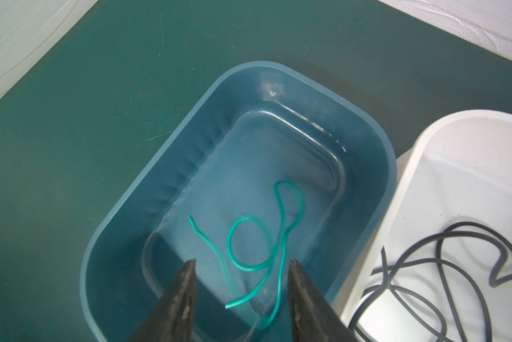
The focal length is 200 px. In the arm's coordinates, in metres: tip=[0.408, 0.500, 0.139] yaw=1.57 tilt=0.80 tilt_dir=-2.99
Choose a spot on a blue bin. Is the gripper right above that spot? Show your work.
Blue bin: at (269, 128)
Going straight down, the gripper lands at: (255, 248)
Gap right in the image ≈ 0.021 m
Gap up in the image ≈ 0.117 m
Image right, in the arm's axes = (cos(yaw), sin(yaw)) = (cos(1.57), sin(1.57)) = (0.001, 1.000)
Image up, in the arm's axes = (-sin(yaw), cos(yaw)) = (-1.000, 0.001)
Move = gap right × image right + gap up × image up = 0.021 × (0.001, 1.000) + 0.117 × (-1.000, 0.001) = (-0.117, 0.021) m
Goal = tip + move = (0.408, 0.500) + (-0.117, 0.021) = (0.291, 0.521) m
Distance to move = √((-0.117)² + 0.021²) = 0.119 m
Lined up (within 0.02 m)? 0.119 ≥ 0.02, so no
